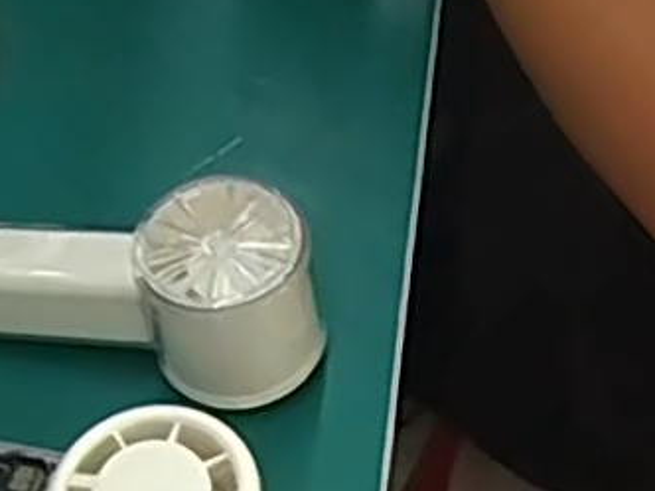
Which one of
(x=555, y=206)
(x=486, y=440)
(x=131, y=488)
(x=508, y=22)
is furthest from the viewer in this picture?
(x=486, y=440)

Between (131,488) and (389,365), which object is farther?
(389,365)

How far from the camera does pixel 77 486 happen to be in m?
0.317

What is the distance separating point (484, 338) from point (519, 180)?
0.098 m

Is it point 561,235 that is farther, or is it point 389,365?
point 561,235

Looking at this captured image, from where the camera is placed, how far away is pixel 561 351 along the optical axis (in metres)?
0.638

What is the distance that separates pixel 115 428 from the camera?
0.328 meters

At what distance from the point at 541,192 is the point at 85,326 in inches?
11.42

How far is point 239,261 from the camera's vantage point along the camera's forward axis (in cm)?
37.2

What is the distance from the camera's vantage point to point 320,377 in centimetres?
41.0

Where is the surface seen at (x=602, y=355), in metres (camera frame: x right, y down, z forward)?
(0.145, 0.058, 0.626)

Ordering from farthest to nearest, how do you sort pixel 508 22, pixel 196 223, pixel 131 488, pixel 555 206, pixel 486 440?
pixel 486 440 > pixel 555 206 > pixel 508 22 > pixel 196 223 > pixel 131 488

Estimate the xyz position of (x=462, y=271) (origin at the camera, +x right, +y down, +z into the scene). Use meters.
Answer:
(0.073, 0.014, 0.644)

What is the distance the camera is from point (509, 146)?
0.600 metres

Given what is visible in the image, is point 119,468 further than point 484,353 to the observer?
No

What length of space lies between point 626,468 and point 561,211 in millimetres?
155

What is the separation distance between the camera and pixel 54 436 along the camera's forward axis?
1.291ft

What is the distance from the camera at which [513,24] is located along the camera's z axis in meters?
0.464

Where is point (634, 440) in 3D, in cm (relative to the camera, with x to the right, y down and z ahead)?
(16.6, 10.6, 63.9)

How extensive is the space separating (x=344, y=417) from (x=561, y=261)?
0.812 ft

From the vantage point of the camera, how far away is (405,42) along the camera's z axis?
51.5 centimetres

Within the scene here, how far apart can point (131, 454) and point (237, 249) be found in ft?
0.263

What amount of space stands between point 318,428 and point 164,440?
0.276 ft
